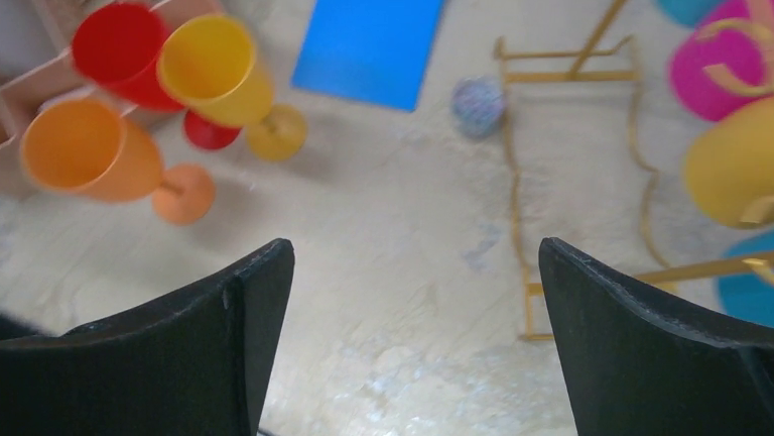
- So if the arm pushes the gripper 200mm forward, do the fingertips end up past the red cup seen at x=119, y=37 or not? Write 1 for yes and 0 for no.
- 0
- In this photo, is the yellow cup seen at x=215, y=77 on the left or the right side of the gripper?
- left
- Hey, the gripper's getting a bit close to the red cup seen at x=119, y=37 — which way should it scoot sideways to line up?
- left
